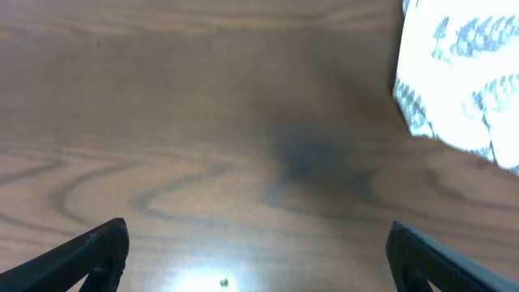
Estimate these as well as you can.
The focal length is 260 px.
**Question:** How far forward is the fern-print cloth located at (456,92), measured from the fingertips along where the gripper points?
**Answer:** 17.7 cm or so.

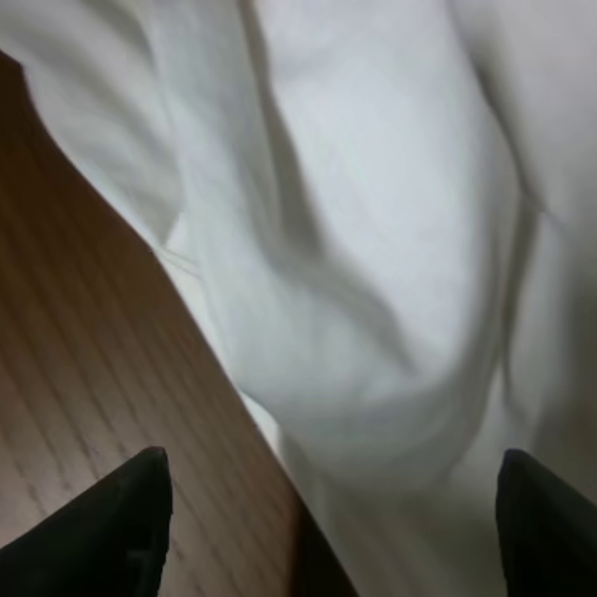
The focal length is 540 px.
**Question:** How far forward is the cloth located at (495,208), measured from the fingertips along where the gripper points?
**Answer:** 2.8 cm or so.

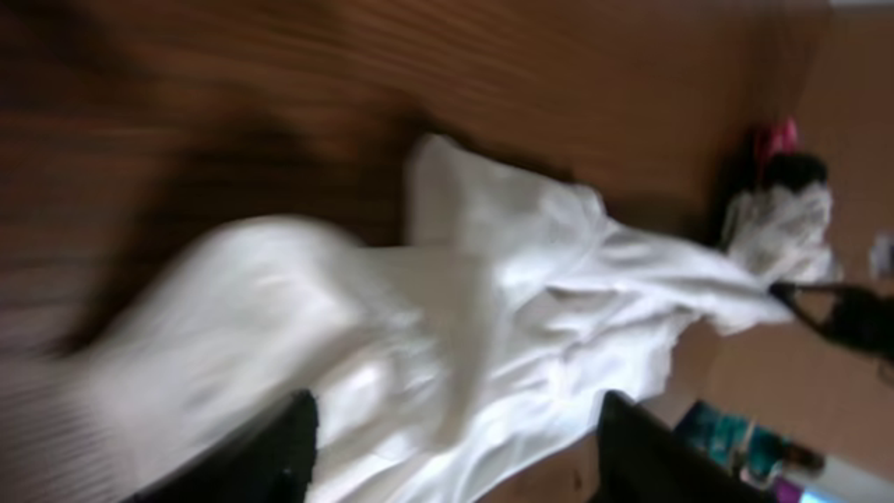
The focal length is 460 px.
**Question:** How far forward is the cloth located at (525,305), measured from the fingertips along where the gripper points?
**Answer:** 16.8 cm or so.

